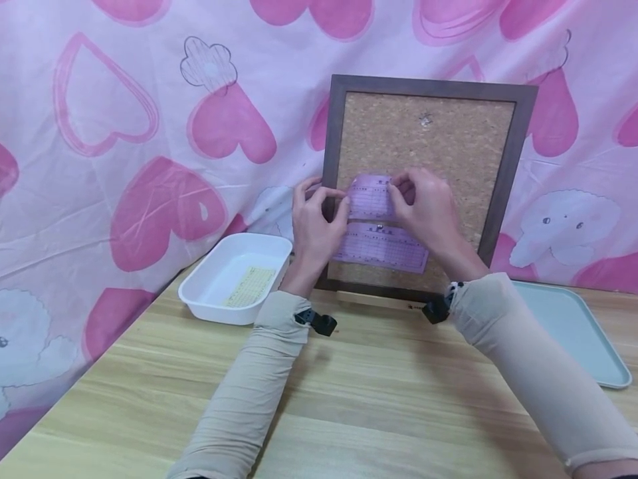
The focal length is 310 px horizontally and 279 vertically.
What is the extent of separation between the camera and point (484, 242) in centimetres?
49.9

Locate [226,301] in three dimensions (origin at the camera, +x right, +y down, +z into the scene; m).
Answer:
(-0.178, 0.134, 0.608)

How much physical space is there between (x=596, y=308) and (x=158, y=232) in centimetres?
87.3

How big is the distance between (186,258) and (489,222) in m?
0.607

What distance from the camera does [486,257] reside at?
50.7 cm

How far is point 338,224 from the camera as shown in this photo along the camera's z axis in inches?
18.72

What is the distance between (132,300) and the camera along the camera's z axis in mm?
596

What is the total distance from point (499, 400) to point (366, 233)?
0.342 metres

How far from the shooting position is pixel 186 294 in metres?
0.565

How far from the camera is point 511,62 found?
49.0 cm

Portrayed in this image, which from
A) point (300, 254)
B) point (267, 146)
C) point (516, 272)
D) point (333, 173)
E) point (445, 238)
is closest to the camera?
point (445, 238)

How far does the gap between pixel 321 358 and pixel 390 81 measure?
0.495 metres

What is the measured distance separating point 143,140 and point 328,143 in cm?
30.3

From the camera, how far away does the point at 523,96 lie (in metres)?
0.432

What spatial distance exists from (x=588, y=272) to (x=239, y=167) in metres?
0.775

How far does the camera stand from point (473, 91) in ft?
1.444

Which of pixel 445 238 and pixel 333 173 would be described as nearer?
pixel 445 238

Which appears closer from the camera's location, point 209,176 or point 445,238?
point 445,238

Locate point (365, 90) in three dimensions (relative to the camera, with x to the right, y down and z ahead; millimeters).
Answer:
(72, -254, 472)

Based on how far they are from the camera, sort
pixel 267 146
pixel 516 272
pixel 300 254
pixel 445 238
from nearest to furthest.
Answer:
1. pixel 445 238
2. pixel 300 254
3. pixel 267 146
4. pixel 516 272

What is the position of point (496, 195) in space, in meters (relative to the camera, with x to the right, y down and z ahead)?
(0.284, -0.077, 0.479)

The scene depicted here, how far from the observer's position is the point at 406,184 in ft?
1.603

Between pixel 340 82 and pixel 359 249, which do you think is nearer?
pixel 340 82
